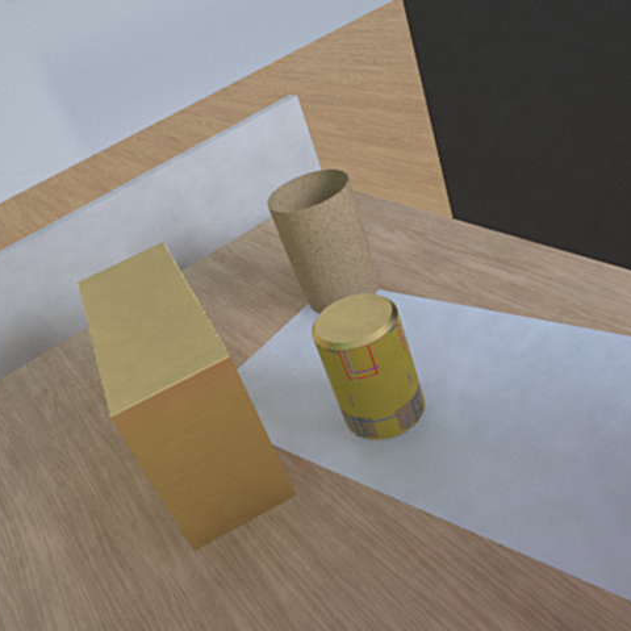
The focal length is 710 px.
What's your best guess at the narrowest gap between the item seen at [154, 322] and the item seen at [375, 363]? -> ~69 millimetres
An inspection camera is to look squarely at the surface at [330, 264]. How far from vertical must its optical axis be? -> ~88 deg
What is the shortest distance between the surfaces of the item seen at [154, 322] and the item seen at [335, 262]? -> ~116 millimetres
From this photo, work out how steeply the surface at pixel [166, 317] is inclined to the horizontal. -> ~0 deg
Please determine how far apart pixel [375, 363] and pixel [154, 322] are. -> ~187 millimetres
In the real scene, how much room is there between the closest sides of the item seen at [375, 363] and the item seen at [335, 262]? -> ~137 millimetres
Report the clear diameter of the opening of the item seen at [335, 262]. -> ~90 millimetres
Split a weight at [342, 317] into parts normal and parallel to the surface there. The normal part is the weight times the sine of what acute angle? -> ~90 deg
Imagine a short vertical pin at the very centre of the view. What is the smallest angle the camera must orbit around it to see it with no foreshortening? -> ~32 deg
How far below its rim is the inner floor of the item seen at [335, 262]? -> ~136 millimetres
